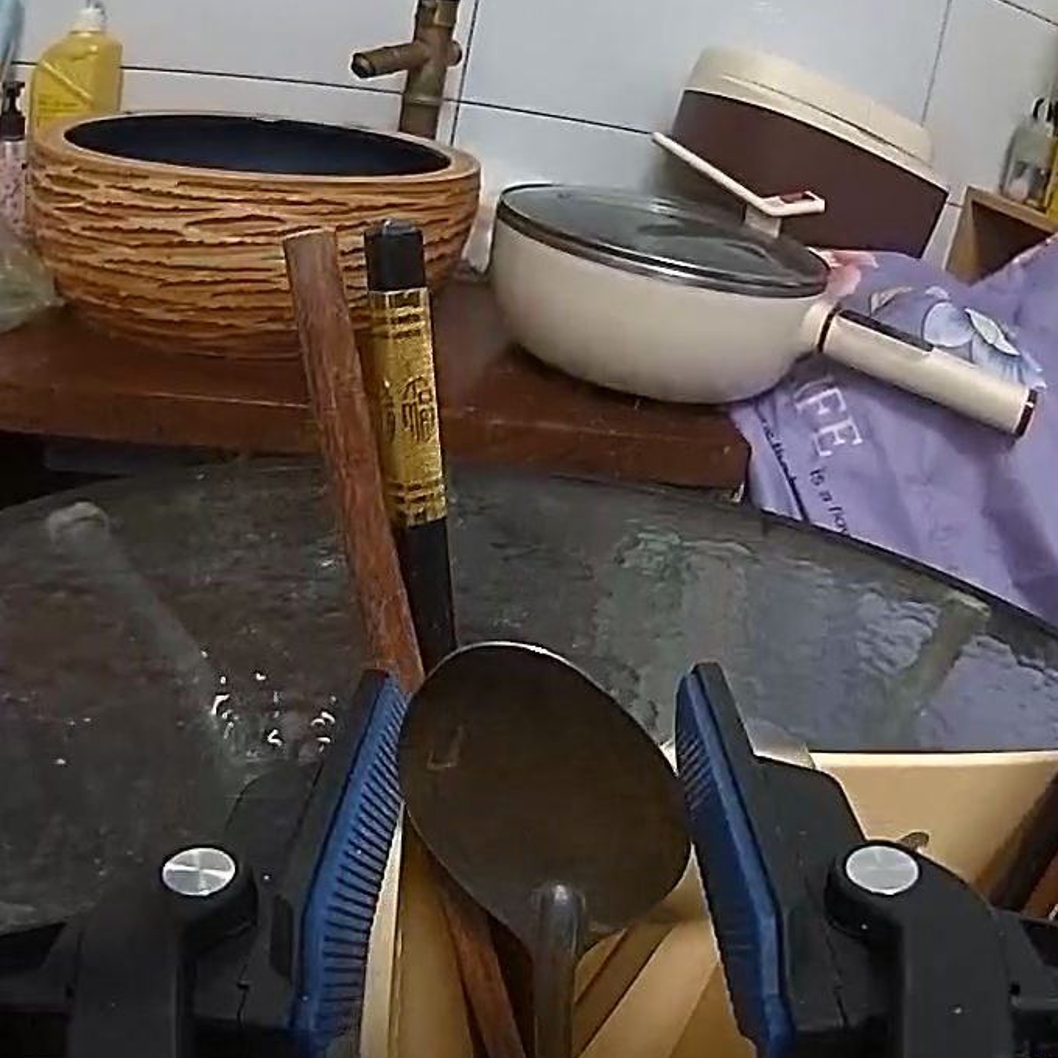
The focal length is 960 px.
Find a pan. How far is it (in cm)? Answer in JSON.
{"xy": [638, 293], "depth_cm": 68.3}
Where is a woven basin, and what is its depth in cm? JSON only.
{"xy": [162, 223], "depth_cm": 60.2}
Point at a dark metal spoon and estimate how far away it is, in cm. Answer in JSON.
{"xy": [534, 792], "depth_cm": 11.9}
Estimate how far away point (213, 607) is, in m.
0.422
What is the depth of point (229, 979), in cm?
6.8
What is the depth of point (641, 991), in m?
0.166
